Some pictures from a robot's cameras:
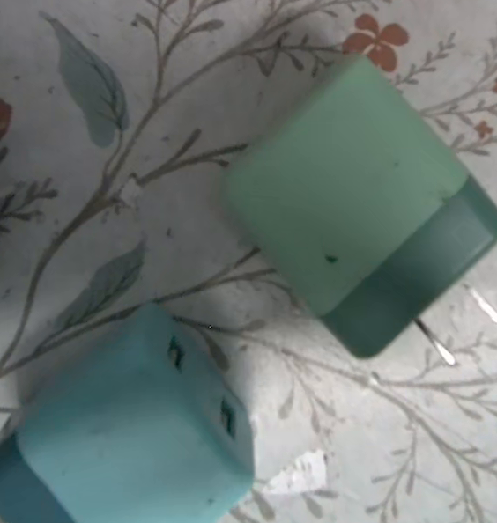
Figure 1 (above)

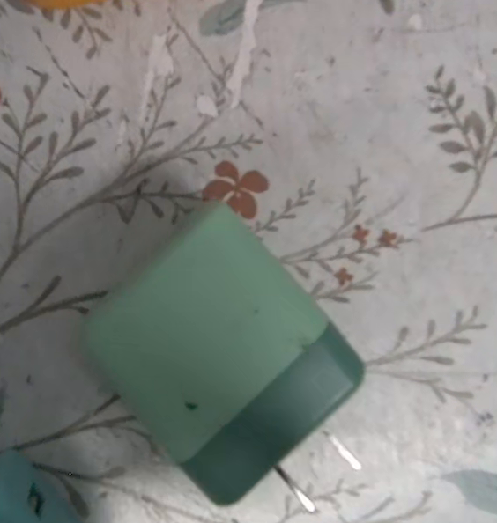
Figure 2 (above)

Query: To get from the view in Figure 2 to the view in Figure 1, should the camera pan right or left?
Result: Left
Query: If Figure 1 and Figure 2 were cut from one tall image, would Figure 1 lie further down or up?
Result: Down
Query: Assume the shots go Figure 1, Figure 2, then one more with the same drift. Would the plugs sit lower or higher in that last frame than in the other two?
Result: Lower
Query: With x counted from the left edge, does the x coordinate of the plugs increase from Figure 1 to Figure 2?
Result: No
